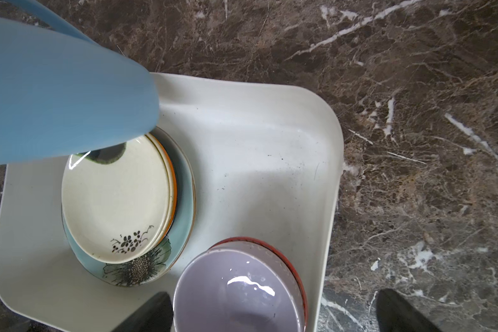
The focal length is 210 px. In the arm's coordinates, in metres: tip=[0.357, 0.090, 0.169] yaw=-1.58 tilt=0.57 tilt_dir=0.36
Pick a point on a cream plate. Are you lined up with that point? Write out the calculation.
Cream plate: at (118, 196)
Spot straight below the gripper: (302, 236)
Offset right in the picture ≈ -0.222 m
Offset up in the picture ≈ 0.043 m
Picture right, in the arm's axes = (cos(yaw), sin(yaw)) = (cos(-1.58), sin(-1.58)) = (-0.009, -1.000)
Picture up, in the arm's axes = (-sin(yaw), cos(yaw)) = (1.000, -0.009)
Move = offset right · picture right + offset up · picture up = -0.222 · (-0.009, -1.000) + 0.043 · (1.000, -0.009) = (0.045, 0.222) m
New position = tip + move = (0.357, 0.090) + (0.045, 0.222) = (0.402, 0.312) m
Length of the move = √(0.045² + 0.222²) = 0.227 m
Lined up (within 0.02 m)? 0.227 ≥ 0.02, so no
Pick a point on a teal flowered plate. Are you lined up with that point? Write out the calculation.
Teal flowered plate: at (139, 271)
Spot straight below the gripper: (302, 236)
Offset right in the picture ≈ -0.203 m
Offset up in the picture ≈ -0.045 m
Picture right, in the arm's axes = (cos(yaw), sin(yaw)) = (cos(-1.58), sin(-1.58)) = (-0.009, -1.000)
Picture up, in the arm's axes = (-sin(yaw), cos(yaw)) = (1.000, -0.009)
Move = offset right · picture right + offset up · picture up = -0.203 · (-0.009, -1.000) + (-0.045) · (1.000, -0.009) = (-0.043, 0.203) m
New position = tip + move = (0.357, 0.090) + (-0.043, 0.203) = (0.314, 0.293) m
Length of the move = √((-0.043)² + 0.203²) = 0.208 m
Lined up (within 0.02 m)? 0.208 ≥ 0.02, so no
